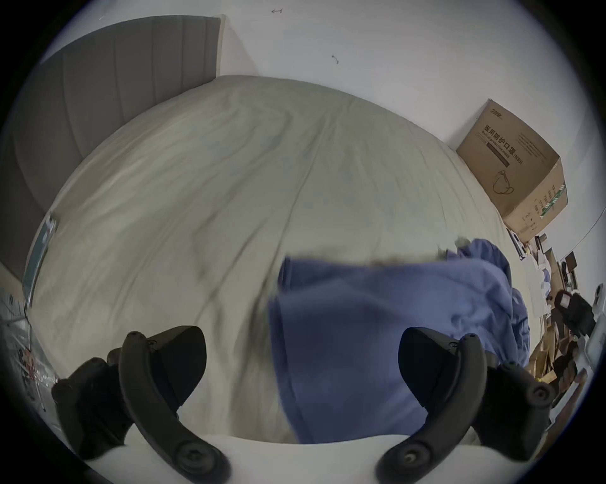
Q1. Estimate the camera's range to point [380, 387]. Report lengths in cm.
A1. 11.1cm.

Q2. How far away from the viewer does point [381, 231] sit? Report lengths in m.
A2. 0.207m.

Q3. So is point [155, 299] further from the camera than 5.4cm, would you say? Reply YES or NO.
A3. YES.

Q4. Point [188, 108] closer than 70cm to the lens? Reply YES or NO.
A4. YES.

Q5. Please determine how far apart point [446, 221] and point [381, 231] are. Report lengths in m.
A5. 0.185m.

